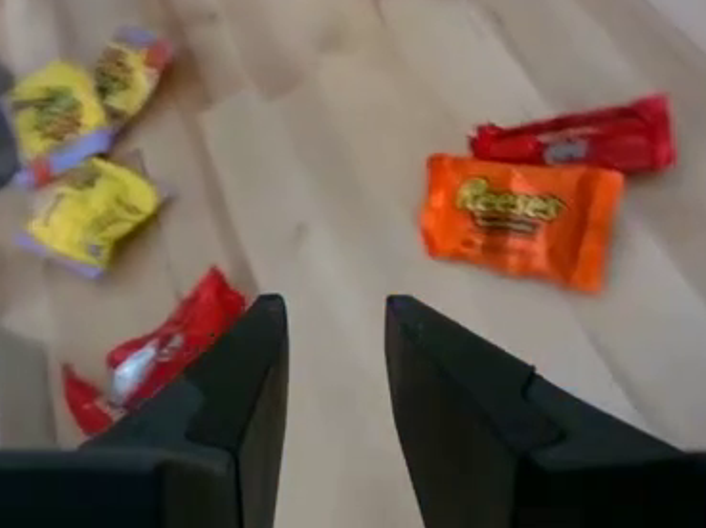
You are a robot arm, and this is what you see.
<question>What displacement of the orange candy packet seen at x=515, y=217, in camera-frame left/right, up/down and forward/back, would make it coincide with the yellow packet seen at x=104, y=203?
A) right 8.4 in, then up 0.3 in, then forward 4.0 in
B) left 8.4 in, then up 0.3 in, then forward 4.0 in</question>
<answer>B</answer>
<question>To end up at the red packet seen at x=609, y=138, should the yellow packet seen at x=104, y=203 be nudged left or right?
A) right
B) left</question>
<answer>A</answer>
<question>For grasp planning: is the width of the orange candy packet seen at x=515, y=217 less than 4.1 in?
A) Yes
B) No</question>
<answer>A</answer>
